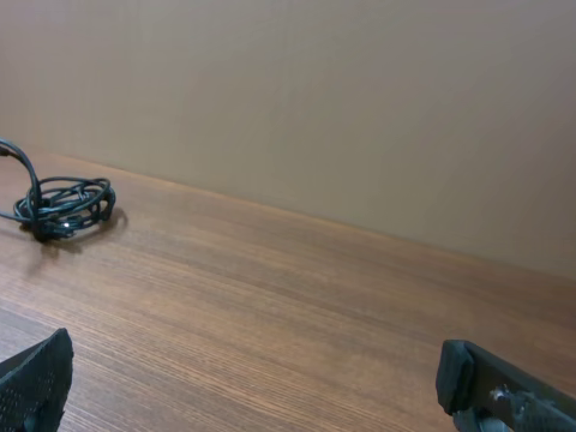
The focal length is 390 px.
Question: Please compare the spot at (130, 305) and the spot at (514, 33) and say which is nearer to the camera.
Answer: The spot at (130, 305).

Question: Please compare the spot at (71, 174) and the spot at (269, 34) and say which is nearer to the camera.
Answer: The spot at (269, 34).

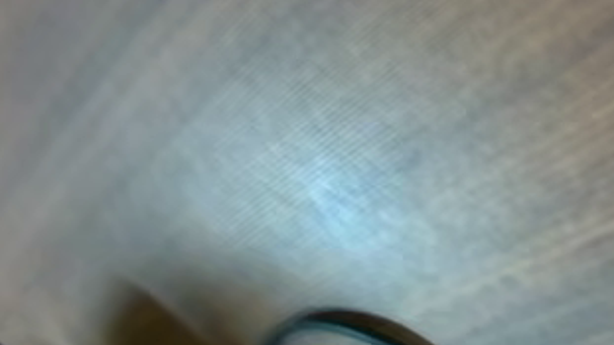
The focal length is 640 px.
Question: Please compare the spot at (269, 133) and the spot at (599, 73) and say which is nearer to the camera.
Answer: The spot at (599, 73).

Question: Please compare the spot at (64, 221) and the spot at (553, 148) and say which is nearer to the camera.
Answer: The spot at (553, 148).

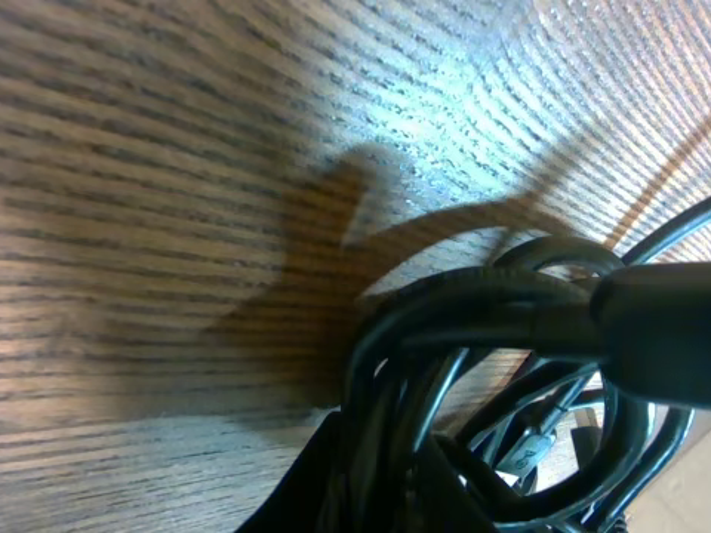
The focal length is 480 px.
Question: Please compare the spot at (454, 120) and the spot at (698, 453) and say which is nearer to the camera.
Answer: The spot at (454, 120).

Question: Please compare the spot at (634, 322) and the spot at (504, 160) and say which is nearer to the camera.
Answer: The spot at (634, 322).

